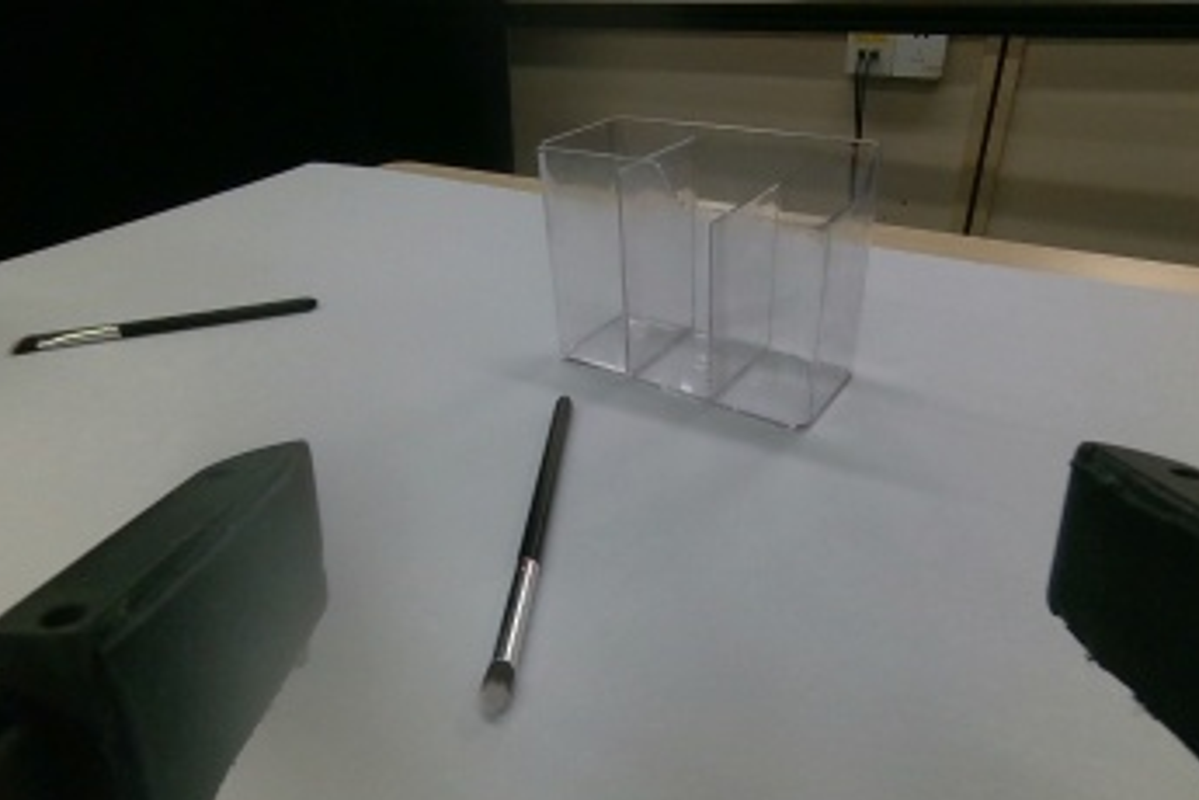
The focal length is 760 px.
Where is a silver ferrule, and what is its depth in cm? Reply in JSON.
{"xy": [523, 582], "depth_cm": 23.4}
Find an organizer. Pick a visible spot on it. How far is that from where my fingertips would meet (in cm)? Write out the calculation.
Where the fingertips would meet: at (677, 459), depth ~ 11.2 cm
Organizer: at (707, 217), depth ~ 27.8 cm
Ahead = object depth - fingertip depth = 27.8 - 11.2 = 16.6 cm
Right of the fingertips ~ 2.4 cm
Down from the fingertips ~ -7.9 cm
Total distance = sqrt(ahead**2 + right**2 + down**2) = sqrt(16.6**2 + 2.4**2 + (-7.9)**2) = 18.5 cm
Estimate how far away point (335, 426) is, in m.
0.323
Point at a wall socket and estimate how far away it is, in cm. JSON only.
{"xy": [908, 57], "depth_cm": 134.5}
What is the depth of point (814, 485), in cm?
27.4
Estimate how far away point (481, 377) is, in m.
0.354
